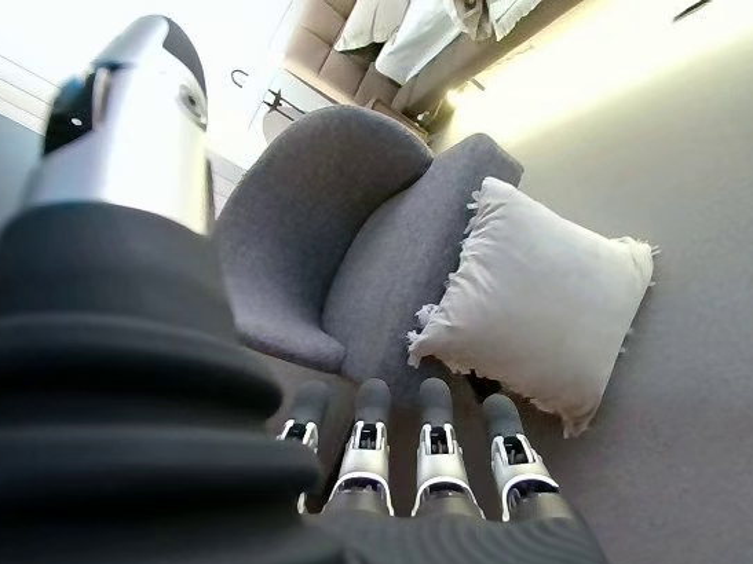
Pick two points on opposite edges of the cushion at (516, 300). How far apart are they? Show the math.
Real size ≈ 33.7 cm
Endpoints: (451, 272), (624, 348)
Size in pixels = sqrt((624 - 451)^2 + (348 - 272)^2) = 189 px
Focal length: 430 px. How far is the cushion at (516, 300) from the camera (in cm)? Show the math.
Distance from the camera = focal length * real size / size in pixels = 430 * 33.7 / 189 = 76.7 cm
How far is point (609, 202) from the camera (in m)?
1.025
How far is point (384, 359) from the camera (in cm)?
81.9
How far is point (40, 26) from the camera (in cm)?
175.4
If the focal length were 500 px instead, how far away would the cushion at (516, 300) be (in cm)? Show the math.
Distance from the camera = focal length * real size / size in pixels = 500 * 33.7 / 189 = 89.2 cm
